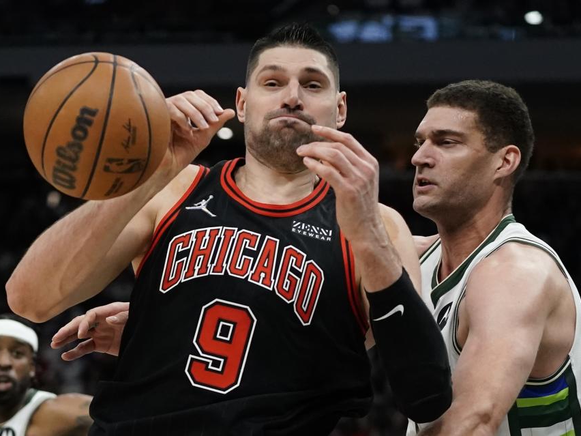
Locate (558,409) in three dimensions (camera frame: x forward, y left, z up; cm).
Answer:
(295, -91, -65)

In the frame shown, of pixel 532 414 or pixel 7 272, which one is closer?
pixel 532 414

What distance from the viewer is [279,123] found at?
2738 millimetres

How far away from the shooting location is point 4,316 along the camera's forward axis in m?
5.53

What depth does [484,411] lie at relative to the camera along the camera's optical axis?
2530mm

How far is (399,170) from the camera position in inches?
526

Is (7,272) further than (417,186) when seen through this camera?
Yes

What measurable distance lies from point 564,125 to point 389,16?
4.35 meters

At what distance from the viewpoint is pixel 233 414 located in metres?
2.48

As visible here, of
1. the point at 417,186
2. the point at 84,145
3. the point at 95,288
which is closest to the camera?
the point at 84,145

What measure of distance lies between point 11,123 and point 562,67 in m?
9.49

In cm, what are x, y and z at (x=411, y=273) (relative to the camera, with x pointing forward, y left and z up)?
(270, -38, -17)

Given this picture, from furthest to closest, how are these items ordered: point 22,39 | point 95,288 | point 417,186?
point 22,39 > point 417,186 > point 95,288

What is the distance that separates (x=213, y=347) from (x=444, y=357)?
2.22 feet

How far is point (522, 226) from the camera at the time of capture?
10.7 feet

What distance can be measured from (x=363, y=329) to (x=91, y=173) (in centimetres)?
101

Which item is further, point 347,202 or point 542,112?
point 542,112

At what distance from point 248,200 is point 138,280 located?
1.43 feet

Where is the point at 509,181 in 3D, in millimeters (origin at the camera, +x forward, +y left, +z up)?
(3382, -852, 141)

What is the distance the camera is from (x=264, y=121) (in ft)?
9.11

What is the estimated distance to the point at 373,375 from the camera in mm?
10801

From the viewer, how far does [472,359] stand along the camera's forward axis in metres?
2.64

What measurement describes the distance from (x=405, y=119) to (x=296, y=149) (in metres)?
12.2
